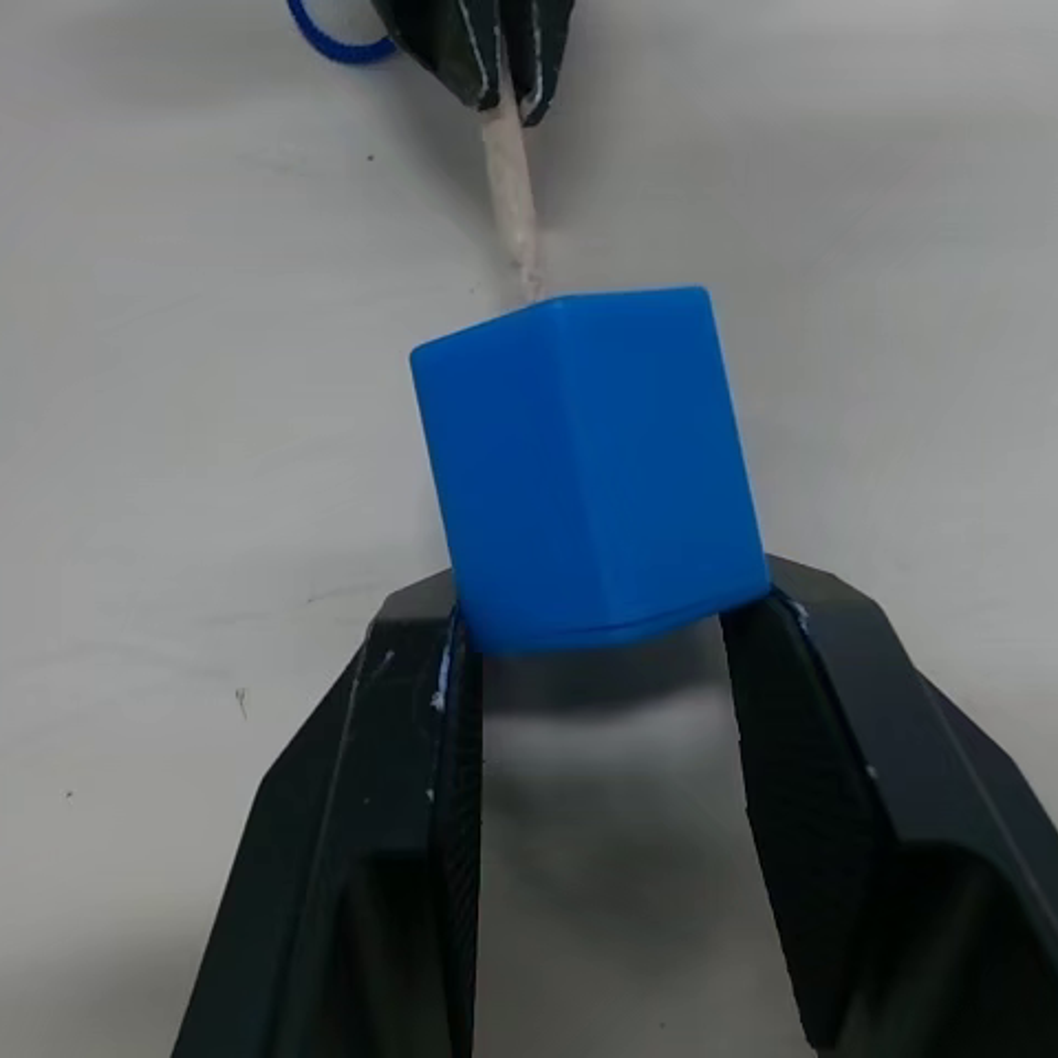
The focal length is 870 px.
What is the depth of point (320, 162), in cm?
13.5
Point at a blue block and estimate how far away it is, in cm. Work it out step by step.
Position in the image: (578, 413)
Endpoints: (553, 299), (625, 642)
Size in the image = √((625 - 553)² + (642 - 299)²) = 350 px
Physical size ≈ 3.1 cm
Depth = focal length × physical size / size in the image = 870 × 3.1 / 350 = 7.7 cm
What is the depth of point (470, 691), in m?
0.079
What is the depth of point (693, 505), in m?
0.079
